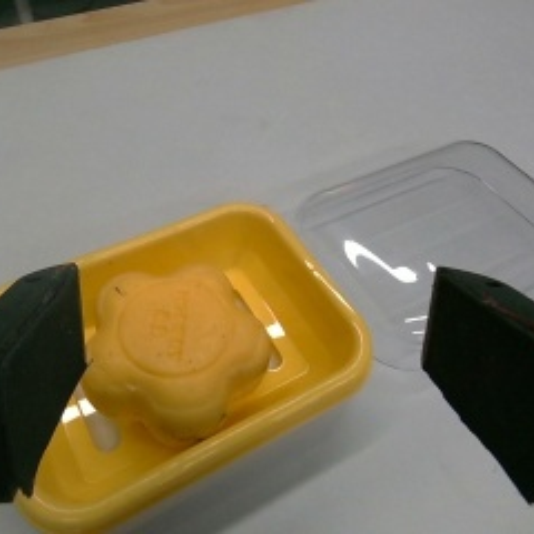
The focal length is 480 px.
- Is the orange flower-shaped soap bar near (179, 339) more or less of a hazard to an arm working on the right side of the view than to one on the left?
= less
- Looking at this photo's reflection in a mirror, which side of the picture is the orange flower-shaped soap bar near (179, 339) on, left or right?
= right
